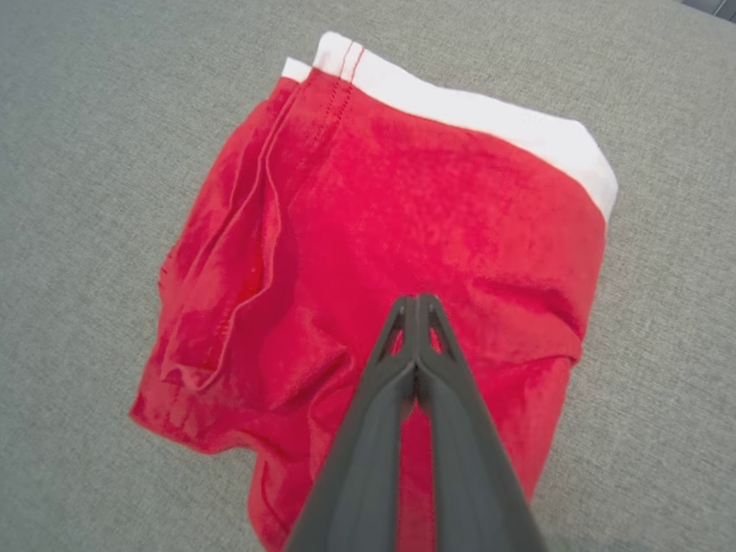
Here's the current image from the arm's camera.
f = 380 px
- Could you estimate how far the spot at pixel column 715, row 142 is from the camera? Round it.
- ~17cm
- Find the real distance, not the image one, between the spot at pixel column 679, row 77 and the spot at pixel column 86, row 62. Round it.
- ~36cm
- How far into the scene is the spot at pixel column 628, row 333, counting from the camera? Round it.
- ~15cm
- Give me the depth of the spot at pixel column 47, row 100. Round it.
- ~24cm
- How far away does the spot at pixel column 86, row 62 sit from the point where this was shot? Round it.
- ~25cm
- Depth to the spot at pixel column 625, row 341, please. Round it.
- ~15cm
